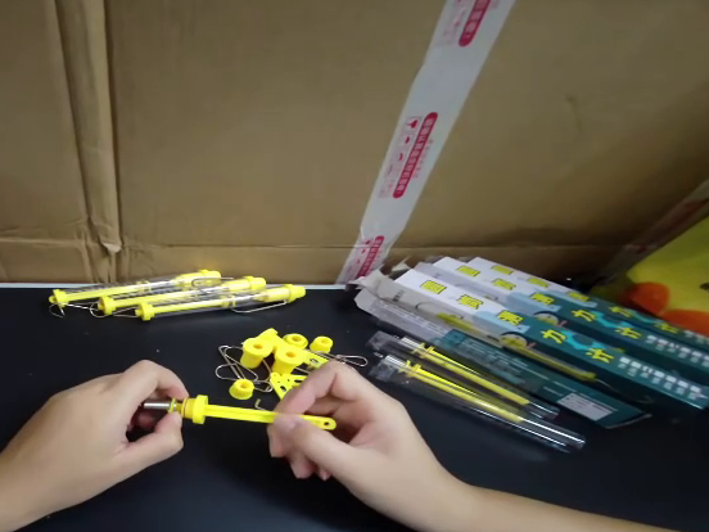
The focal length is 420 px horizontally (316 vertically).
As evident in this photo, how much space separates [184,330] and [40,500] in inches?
8.41

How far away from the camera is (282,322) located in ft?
1.316

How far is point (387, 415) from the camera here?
228mm

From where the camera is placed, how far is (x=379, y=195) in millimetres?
432

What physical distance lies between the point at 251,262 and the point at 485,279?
0.691 ft

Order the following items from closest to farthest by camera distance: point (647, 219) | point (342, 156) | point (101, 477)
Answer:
point (101, 477)
point (342, 156)
point (647, 219)

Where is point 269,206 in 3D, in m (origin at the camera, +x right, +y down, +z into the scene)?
(-0.075, -0.072, 0.400)

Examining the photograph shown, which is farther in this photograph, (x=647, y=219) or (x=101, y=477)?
(x=647, y=219)

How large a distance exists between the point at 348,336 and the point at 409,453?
185 millimetres

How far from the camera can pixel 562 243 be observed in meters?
0.574

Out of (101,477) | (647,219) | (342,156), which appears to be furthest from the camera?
(647,219)

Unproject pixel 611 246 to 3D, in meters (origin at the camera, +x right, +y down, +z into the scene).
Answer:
(0.251, -0.014, 0.609)

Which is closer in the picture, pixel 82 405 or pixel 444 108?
pixel 82 405

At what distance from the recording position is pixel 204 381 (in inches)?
11.60

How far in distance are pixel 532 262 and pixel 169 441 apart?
19.01 inches

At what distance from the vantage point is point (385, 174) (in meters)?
0.420

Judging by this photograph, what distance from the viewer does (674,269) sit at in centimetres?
53.4

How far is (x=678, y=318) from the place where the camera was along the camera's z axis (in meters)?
0.517

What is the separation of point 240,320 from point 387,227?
0.600 ft

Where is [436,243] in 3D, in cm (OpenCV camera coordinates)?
(7.3, -2.5, 50.2)

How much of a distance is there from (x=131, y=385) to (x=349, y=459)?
0.122m

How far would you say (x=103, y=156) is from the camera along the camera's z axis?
30.5 cm
